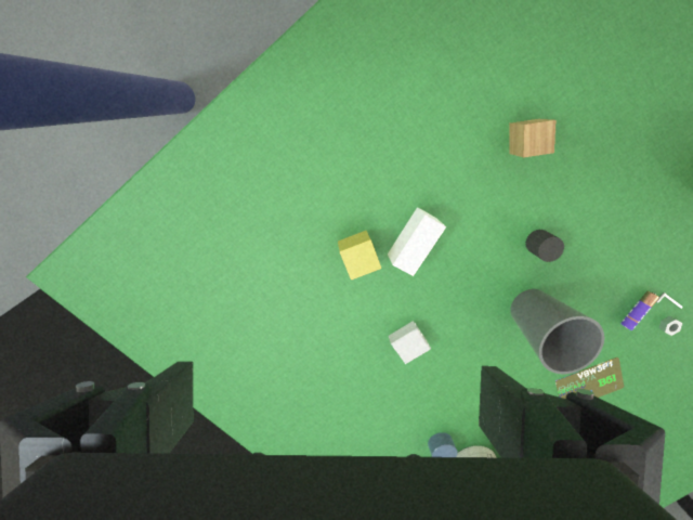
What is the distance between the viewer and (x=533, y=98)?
403mm

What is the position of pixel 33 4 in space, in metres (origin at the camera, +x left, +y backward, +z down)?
(0.848, -1.107, -0.690)

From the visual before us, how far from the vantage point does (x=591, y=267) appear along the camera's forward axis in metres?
0.48

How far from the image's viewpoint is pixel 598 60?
0.40 metres

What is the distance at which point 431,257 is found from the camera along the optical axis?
1.495 feet

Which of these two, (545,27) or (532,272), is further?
(532,272)

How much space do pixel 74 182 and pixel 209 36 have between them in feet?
2.03

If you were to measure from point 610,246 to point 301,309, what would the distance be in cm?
36.1

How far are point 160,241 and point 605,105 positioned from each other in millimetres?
473

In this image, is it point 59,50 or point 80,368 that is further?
point 59,50

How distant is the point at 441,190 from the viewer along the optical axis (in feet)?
1.41

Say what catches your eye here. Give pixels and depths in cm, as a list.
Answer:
- box (416, 241): 41.1 cm
- cap (545, 245): 43.1 cm
- cube (358, 255): 41.2 cm
- cup (565, 339): 45.4 cm
- battery (640, 310): 49.1 cm
- block (408, 342): 47.0 cm

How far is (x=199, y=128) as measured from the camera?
0.39 m

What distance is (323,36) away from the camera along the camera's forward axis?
36.8 centimetres

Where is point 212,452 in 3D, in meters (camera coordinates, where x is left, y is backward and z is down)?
(0.266, -0.814, 0.383)

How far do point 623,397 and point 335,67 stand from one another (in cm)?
55.8

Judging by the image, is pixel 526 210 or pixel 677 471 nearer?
pixel 526 210

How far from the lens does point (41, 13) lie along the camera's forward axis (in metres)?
1.11
